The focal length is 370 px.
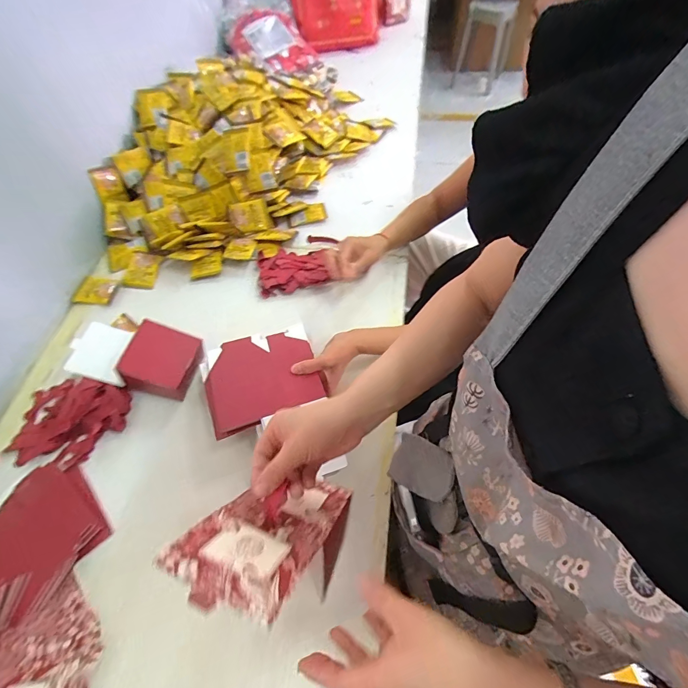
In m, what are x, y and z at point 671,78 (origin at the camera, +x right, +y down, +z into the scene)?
(0.148, -0.120, 0.167)

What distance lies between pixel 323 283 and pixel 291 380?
0.273 m

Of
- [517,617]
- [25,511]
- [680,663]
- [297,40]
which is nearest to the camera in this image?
[680,663]

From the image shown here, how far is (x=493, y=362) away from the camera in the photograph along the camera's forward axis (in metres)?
0.260

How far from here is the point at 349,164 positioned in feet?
3.336

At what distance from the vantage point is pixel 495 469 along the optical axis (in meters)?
0.297

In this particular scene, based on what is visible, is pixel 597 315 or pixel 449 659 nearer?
pixel 597 315

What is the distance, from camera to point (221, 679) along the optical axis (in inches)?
18.93

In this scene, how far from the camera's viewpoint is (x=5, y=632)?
0.481m

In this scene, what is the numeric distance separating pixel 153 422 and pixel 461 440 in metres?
0.558

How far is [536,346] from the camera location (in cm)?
23.1

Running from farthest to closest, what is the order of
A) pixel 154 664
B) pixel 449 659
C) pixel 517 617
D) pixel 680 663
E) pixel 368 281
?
pixel 368 281 > pixel 154 664 > pixel 517 617 > pixel 449 659 > pixel 680 663

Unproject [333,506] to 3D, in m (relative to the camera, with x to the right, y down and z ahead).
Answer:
(-0.012, 0.179, 0.408)

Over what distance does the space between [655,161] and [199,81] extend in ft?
3.780

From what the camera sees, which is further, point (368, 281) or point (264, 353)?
point (368, 281)

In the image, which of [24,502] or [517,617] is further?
[24,502]

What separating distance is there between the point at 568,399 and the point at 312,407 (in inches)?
8.68

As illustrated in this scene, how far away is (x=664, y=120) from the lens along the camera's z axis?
0.553ft

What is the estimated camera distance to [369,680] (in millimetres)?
270

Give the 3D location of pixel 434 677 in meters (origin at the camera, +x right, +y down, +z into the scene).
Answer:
(0.063, 0.232, 0.257)

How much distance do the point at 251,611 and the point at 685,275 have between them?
311 millimetres

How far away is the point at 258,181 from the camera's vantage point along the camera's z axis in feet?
2.853

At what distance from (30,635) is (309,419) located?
50.3 cm
